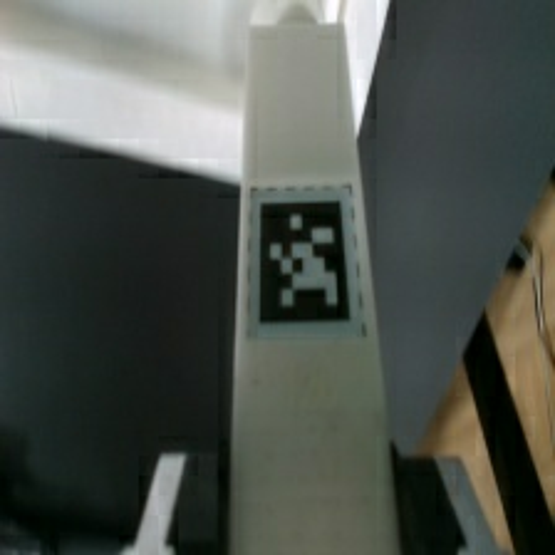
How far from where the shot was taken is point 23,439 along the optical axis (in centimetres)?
37.9

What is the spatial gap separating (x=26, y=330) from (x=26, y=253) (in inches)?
2.03

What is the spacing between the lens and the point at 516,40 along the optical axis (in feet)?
0.783

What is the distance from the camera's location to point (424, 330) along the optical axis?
345mm

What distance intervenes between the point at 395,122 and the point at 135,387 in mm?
256

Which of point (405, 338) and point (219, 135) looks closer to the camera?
point (219, 135)

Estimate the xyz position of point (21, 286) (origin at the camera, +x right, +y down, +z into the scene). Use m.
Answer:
(-0.198, 0.006, 0.298)

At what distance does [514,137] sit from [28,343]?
0.381m

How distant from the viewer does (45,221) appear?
0.274m

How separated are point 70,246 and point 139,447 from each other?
6.11 inches

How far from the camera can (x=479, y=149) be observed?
0.270 m

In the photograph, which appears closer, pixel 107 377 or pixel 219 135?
pixel 219 135

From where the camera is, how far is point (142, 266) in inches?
11.64

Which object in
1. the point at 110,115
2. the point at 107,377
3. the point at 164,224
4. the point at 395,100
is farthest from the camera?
the point at 107,377

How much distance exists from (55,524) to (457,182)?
46.5cm

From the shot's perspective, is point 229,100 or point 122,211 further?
point 122,211

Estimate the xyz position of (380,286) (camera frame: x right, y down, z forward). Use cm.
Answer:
(8.0, 0.6, 31.9)

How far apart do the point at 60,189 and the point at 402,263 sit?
25.0cm

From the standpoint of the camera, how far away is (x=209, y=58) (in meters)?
0.231

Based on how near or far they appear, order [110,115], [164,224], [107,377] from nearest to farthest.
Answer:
[110,115], [164,224], [107,377]

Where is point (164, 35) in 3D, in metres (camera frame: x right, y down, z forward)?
(-0.067, -0.076, 0.224)

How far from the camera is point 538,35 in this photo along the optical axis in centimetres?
23.8

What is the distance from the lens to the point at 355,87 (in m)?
0.214
